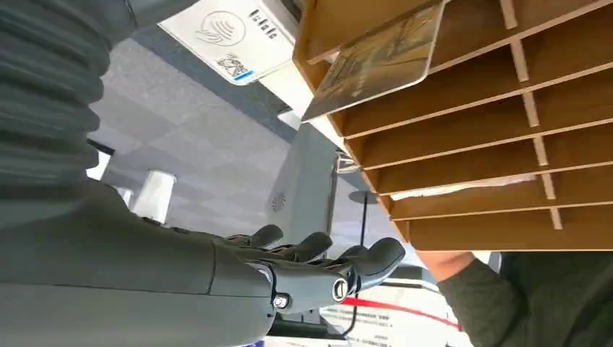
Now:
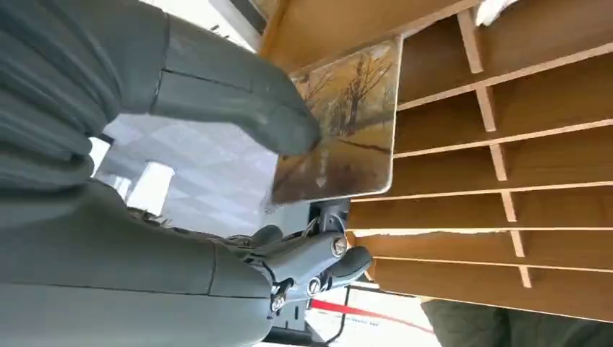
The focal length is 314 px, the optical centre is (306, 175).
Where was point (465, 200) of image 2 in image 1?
[496, 154]
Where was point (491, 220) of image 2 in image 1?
[522, 167]
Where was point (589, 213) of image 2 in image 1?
out of view
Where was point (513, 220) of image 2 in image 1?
[545, 163]
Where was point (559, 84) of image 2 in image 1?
[584, 32]
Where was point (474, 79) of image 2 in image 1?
[508, 34]
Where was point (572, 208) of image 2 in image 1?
[599, 147]
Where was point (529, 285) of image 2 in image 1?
[560, 227]
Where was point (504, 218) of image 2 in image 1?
[535, 163]
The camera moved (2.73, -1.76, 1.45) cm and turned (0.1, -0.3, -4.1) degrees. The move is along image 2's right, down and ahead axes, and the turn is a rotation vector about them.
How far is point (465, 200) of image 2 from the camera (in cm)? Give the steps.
Match in image 1: (496, 154)
Lens distortion: small
Corrected for the turn = (496, 154) rotated by (-0.1, 0.3, 4.1) degrees = (499, 168)
Disparity in x = 499 - 465 = 34 px
Pixels from centre = 499 - 306 = 193 px
Depth = (focal length · move right - pixels from centre · move ahead) / disparity = (314 · 2.73 - 193 · 1.45) / 34 = (857.22 - 279.85) / 34 = 577.37 / 34 = 17.0 cm
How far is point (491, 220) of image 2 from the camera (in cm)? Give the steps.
Match in image 1: (522, 167)
Lens distortion: small
Corrected for the turn = (522, 167) rotated by (-0.1, 0.3, 4.1) degrees = (524, 183)
Disparity in y = 183 - 220 = -37 px
Pixels from centre = 183 - 175 = 8 px
Depth = (focal length · move down - pixels from centre · move ahead) / disparity = (314 · (-1.76) - 8 · 1.45) / (-37) = (-552.64 - 11.6) / (-37) = -564.24 / (-37) = 15.2 cm
